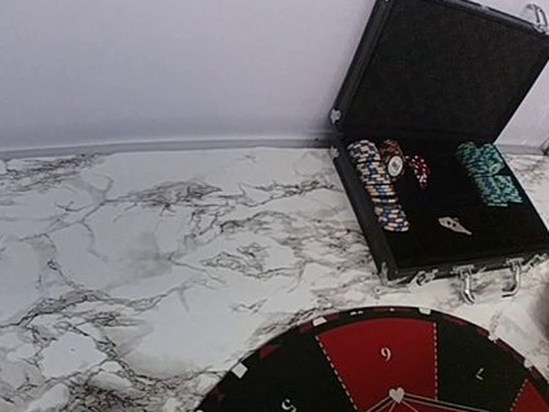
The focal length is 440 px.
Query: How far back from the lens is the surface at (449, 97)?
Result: 22.2 in.
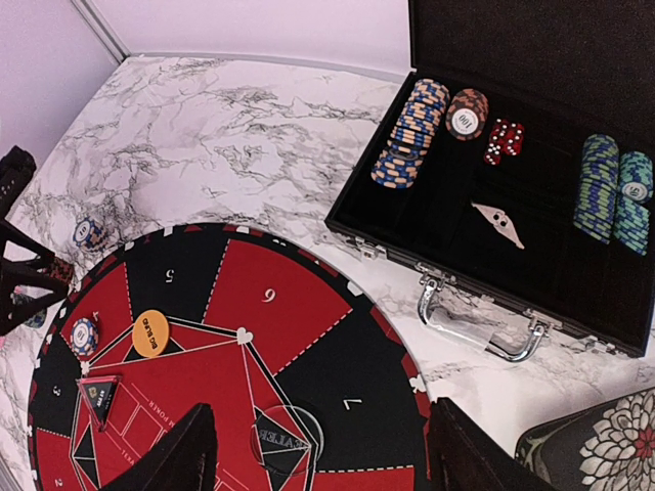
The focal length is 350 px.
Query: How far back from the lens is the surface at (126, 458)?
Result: 10.8 in.
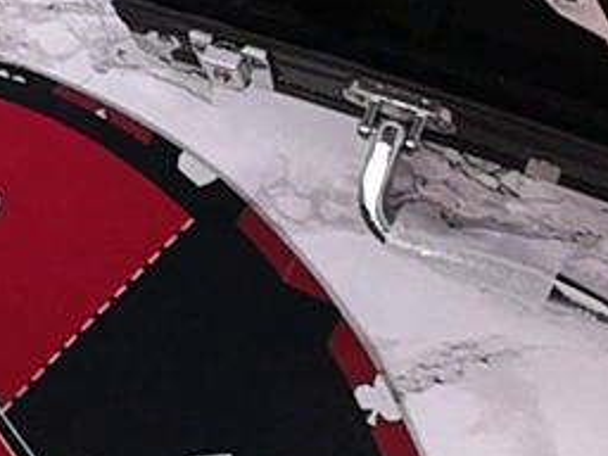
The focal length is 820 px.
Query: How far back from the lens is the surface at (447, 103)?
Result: 9.3 in.
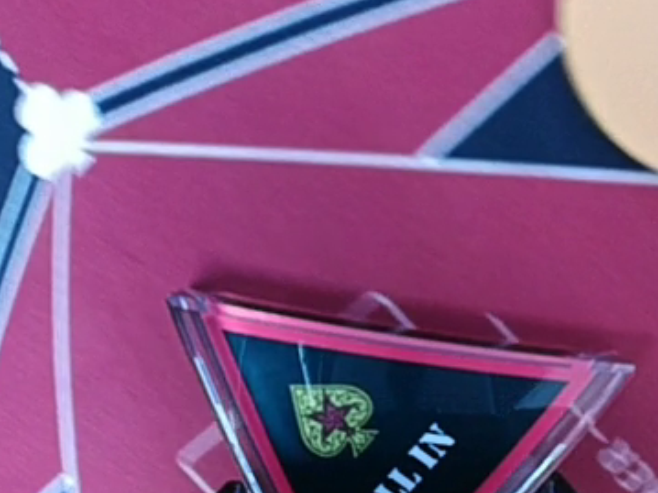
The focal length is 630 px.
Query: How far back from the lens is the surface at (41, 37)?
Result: 4.0 in.
